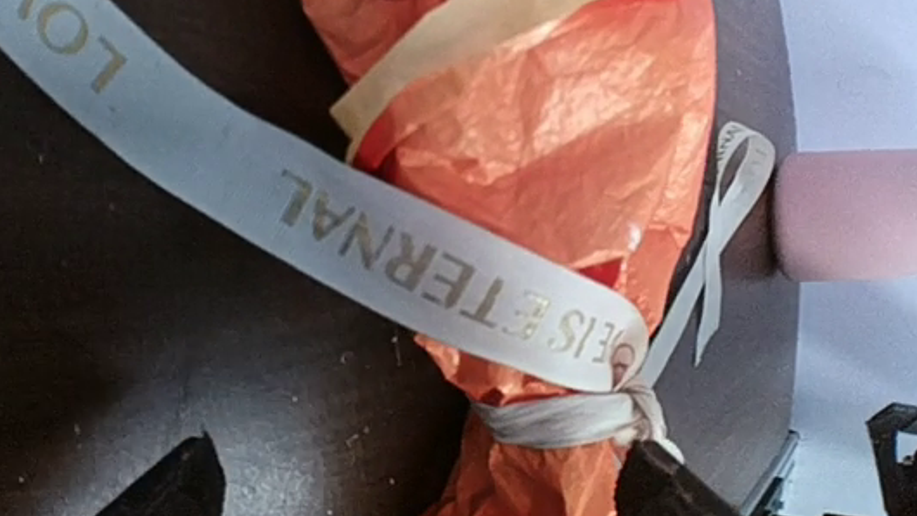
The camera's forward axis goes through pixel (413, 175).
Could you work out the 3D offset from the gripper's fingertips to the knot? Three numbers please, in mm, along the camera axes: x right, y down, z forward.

55, 10, 44

